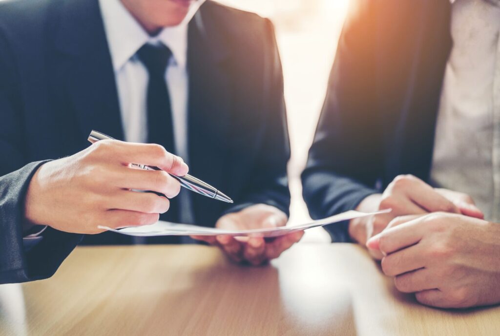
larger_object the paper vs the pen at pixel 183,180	the paper
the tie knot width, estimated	0.040 metres
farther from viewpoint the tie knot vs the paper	the tie knot
